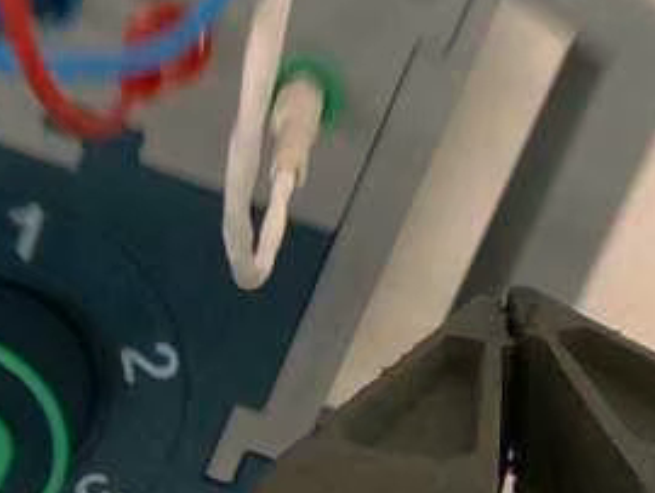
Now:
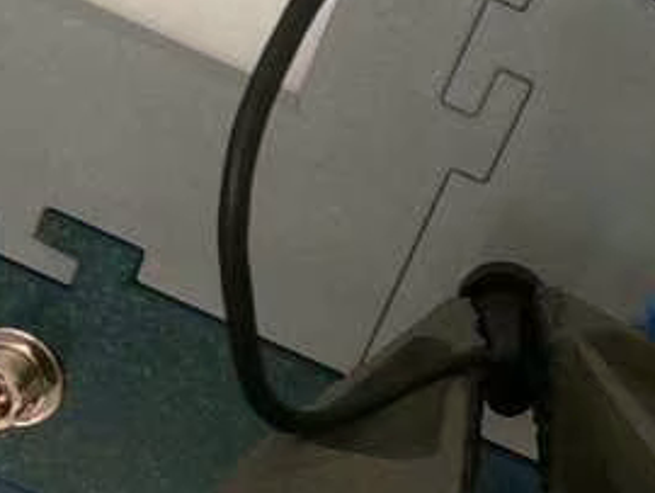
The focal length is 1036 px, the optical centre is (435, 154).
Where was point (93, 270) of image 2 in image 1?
out of view
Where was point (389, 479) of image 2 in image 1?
on the gripper
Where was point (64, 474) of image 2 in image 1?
out of view
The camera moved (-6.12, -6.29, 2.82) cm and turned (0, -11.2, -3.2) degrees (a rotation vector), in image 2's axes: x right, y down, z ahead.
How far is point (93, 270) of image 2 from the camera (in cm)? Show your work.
Same point in image 1: out of view, so can't triangulate
Depth ≈ 16.1 cm
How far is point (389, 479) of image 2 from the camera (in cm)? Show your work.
Same point in image 1: it moves with the camera, so can't triangulate
Depth ≈ 8.2 cm
